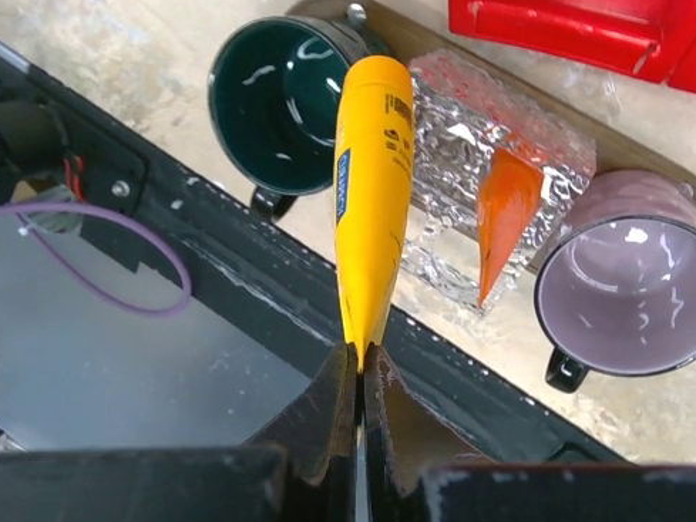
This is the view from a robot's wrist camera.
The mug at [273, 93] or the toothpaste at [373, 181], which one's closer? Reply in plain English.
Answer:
That's the toothpaste.
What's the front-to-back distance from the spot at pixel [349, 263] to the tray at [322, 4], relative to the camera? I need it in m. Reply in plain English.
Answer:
Something like 0.192 m.
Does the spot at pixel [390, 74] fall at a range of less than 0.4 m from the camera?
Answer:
yes
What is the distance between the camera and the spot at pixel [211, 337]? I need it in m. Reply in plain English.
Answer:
0.529 m.
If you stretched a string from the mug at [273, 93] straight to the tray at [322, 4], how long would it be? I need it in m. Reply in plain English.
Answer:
~0.060 m
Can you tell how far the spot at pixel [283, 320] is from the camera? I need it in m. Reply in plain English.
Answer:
About 0.486 m from the camera.
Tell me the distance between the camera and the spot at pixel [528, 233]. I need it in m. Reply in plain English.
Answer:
0.270 m or so.
